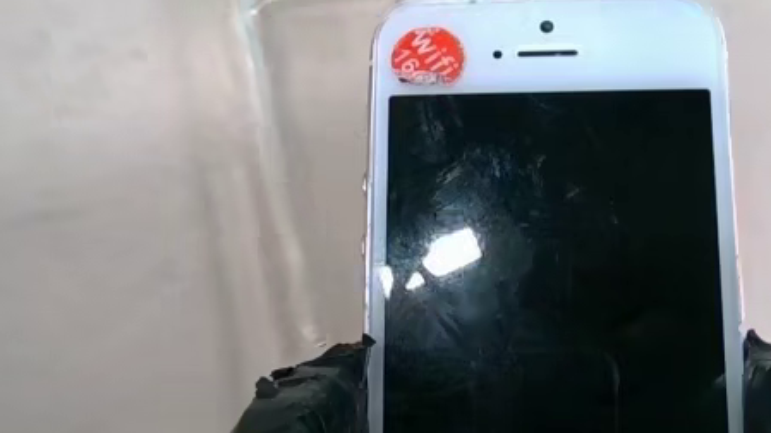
estimated depth of the red round sticker: 10.4 centimeters
the red round sticker width (real): 1.1 centimeters
